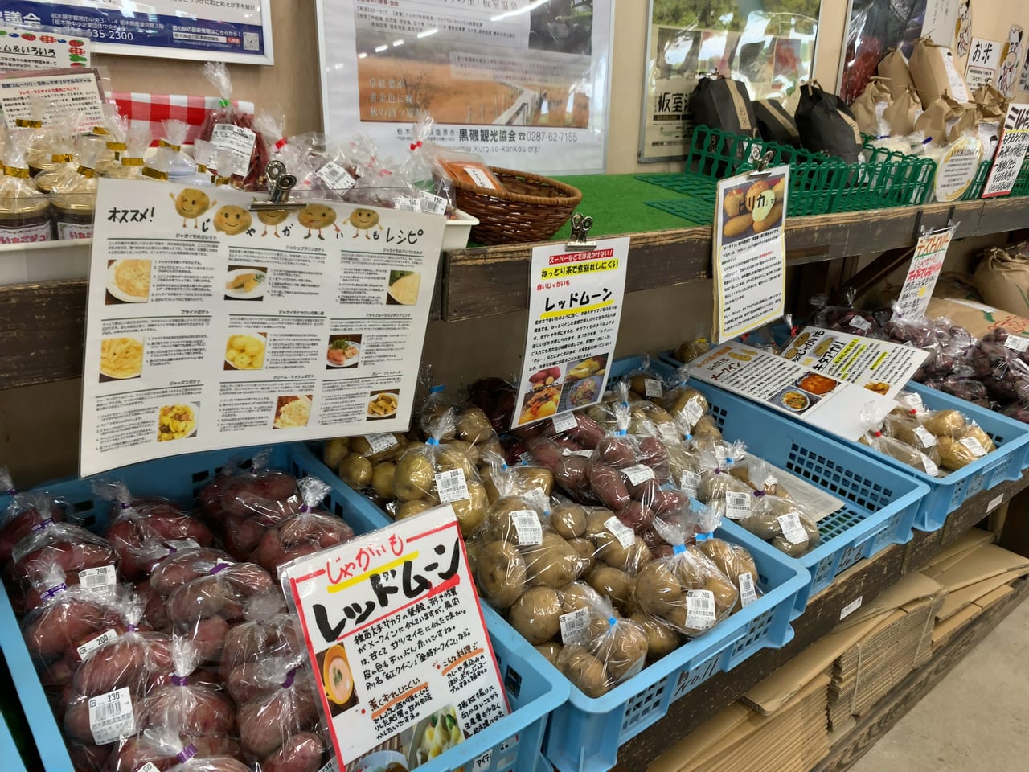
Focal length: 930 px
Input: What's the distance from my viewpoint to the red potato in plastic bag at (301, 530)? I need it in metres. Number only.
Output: 1.17
